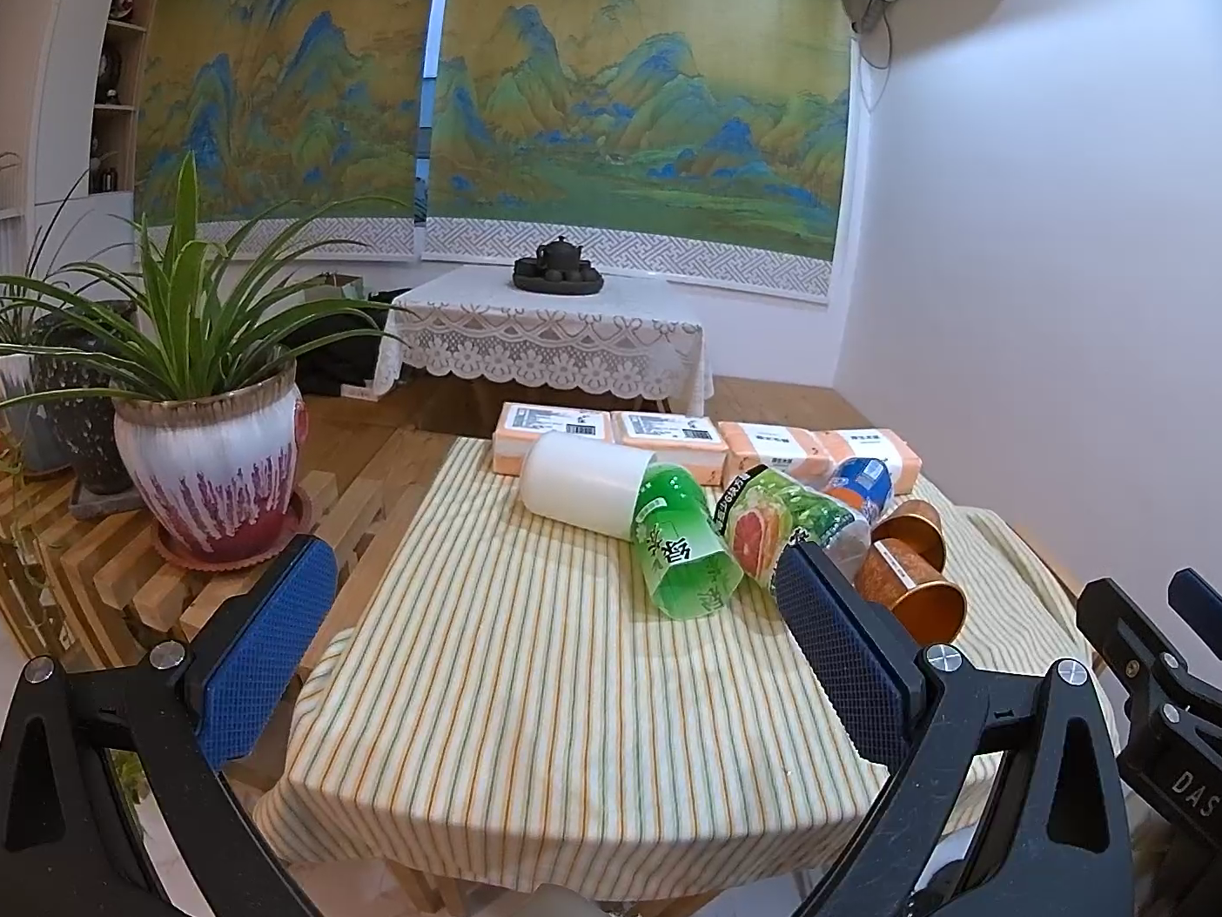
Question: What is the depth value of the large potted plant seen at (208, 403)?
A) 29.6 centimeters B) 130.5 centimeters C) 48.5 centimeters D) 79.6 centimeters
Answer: A) 29.6 centimeters

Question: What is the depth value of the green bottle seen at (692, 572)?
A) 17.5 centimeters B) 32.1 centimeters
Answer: B) 32.1 centimeters

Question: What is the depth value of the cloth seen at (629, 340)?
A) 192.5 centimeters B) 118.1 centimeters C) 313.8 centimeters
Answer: B) 118.1 centimeters

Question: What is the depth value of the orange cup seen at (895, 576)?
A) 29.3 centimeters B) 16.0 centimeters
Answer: A) 29.3 centimeters

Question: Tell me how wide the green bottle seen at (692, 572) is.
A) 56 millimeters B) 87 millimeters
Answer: A) 56 millimeters

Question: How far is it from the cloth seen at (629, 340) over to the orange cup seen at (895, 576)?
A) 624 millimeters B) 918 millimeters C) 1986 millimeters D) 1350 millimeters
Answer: B) 918 millimeters

